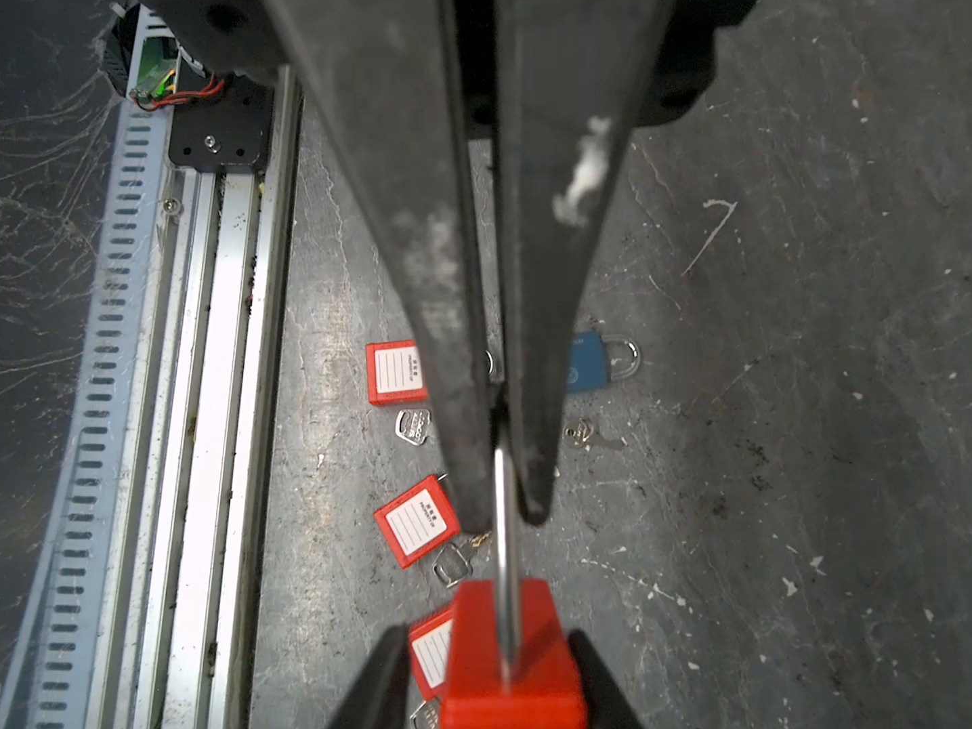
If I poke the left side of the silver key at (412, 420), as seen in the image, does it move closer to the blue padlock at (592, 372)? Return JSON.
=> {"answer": "yes"}
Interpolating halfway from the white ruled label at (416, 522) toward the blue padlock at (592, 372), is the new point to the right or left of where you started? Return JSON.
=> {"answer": "right"}
